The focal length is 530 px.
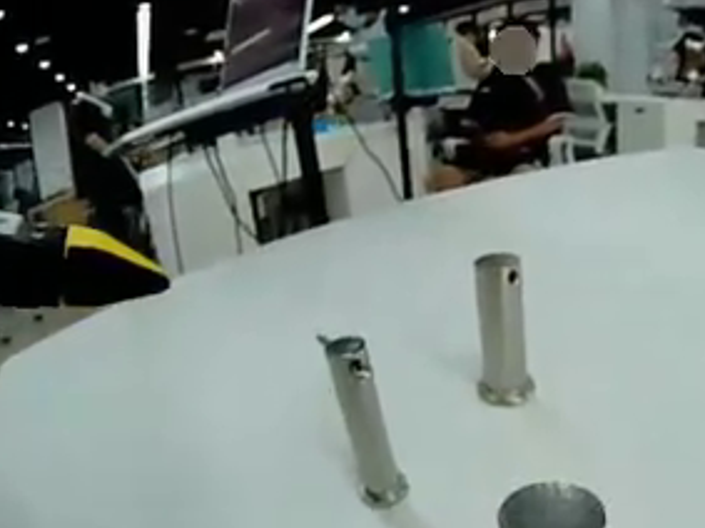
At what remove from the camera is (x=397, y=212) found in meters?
0.595

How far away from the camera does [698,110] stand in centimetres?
292.6

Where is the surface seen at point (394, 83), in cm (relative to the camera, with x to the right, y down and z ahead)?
(11.4, -63.3, 179.0)

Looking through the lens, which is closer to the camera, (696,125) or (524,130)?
(524,130)

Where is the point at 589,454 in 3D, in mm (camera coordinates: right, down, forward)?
(87, 71, 174)

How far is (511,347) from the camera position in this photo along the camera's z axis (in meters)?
0.212

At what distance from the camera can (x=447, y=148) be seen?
2.471 meters

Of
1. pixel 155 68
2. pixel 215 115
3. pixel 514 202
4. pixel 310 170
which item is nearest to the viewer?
pixel 514 202

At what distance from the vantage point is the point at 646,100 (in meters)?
2.904

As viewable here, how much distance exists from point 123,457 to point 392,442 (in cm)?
14.4

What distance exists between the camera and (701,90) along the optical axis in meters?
3.456

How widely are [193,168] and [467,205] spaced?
5.100 feet

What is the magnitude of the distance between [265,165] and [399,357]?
1.796 m

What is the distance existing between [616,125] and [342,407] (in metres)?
3.590

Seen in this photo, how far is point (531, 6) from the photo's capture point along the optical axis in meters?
5.406

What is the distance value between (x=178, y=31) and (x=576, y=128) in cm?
383.3

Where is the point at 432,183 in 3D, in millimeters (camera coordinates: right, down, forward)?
(335, -355, 2284)

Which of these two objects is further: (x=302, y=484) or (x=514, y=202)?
(x=514, y=202)

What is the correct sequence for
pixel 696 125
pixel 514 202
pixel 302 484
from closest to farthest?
pixel 302 484, pixel 514 202, pixel 696 125

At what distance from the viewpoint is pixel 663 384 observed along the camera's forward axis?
0.202 m

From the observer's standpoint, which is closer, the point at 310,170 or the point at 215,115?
the point at 215,115

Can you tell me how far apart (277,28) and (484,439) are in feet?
2.201

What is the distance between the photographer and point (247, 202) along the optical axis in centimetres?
203.2
